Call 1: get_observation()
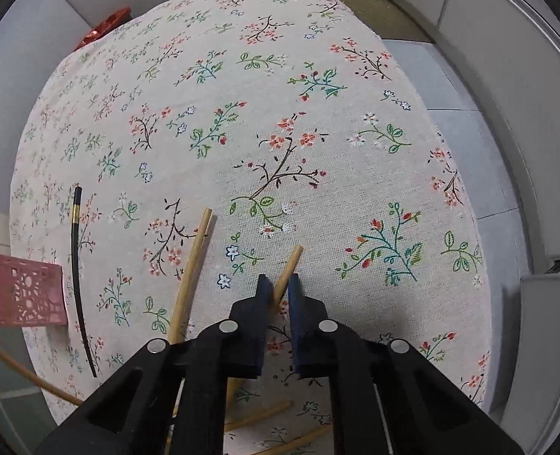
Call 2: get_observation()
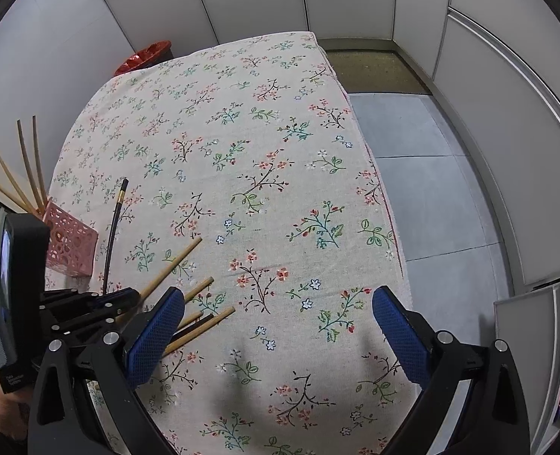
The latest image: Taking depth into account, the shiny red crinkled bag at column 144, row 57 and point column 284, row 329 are 110 cm apart.
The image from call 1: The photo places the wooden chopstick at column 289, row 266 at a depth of 13 cm.
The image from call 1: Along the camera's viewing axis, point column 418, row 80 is 46 cm out.
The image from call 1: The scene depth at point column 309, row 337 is 8 cm.
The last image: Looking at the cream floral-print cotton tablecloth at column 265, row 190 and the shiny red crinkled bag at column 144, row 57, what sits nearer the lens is the cream floral-print cotton tablecloth.
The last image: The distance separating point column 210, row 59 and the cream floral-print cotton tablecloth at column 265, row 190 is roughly 36 cm.
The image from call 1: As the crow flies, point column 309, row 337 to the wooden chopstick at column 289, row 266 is 5 cm.
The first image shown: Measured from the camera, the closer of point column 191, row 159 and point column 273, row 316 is point column 273, row 316.
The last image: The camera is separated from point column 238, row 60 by 35 cm.
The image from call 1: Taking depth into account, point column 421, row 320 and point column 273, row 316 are 9 cm apart.
